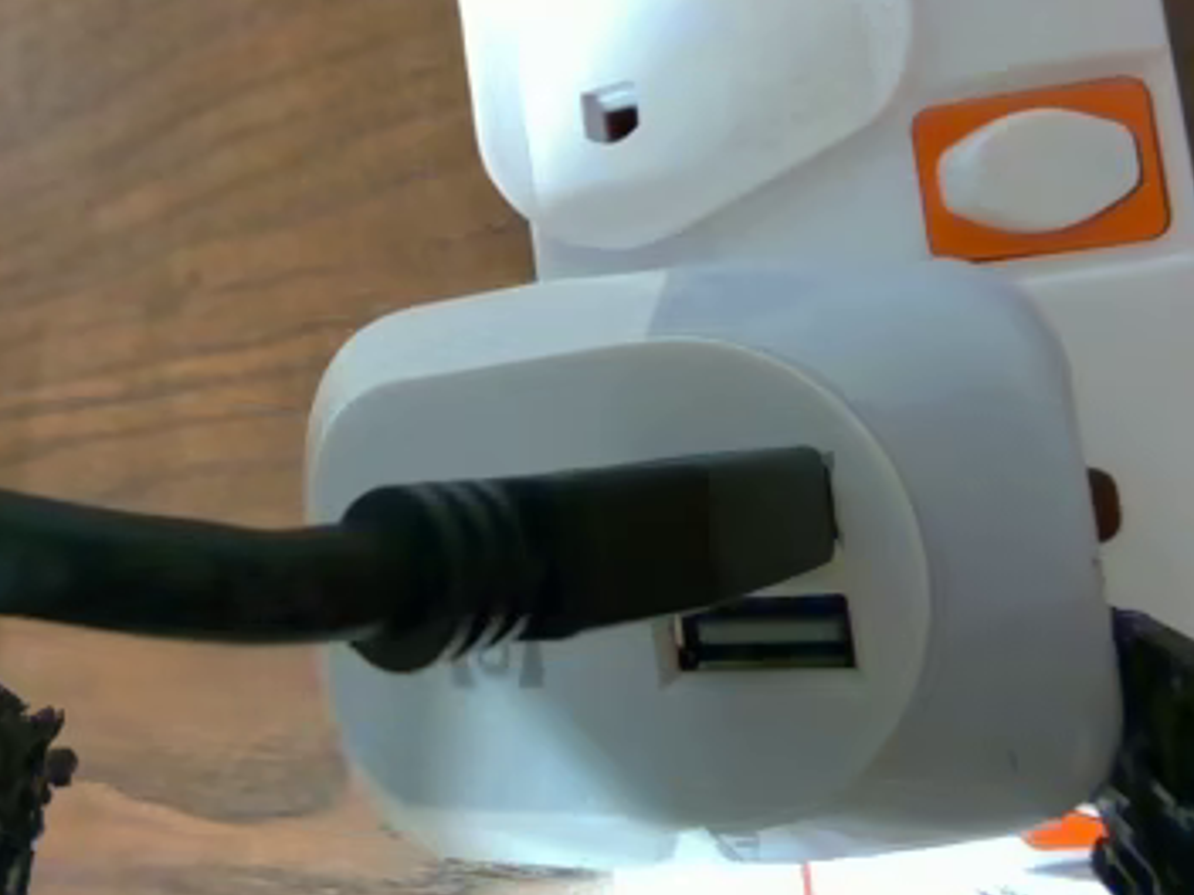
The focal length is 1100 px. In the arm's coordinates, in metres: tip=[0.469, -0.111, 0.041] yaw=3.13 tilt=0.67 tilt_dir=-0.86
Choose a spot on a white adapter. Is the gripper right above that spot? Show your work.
White adapter: pixel (900, 723)
Spot straight below the gripper: (506, 754)
Error right in the image ≈ 0.034 m
Error up in the image ≈ 0.007 m
Image right, in the arm's axes = (cos(yaw), sin(yaw)) = (cos(3.13), sin(3.13)) = (-1.000, 0.012)
Image up, in the arm's axes = (-sin(yaw), cos(yaw)) = (-0.012, -1.000)
Move = error right · image right + error up · image up = 0.034 · (-1.000, 0.012) + 0.007 · (-0.012, -1.000) = (-0.034, -0.007) m
Target = tip + move = (0.469, -0.111) + (-0.034, -0.007) = (0.435, -0.118) m
Length of the move = √((-0.034)² + (-0.007)²) = 0.035 m
Lined up (within 0.02 m)? 0.035 ≥ 0.02, so no
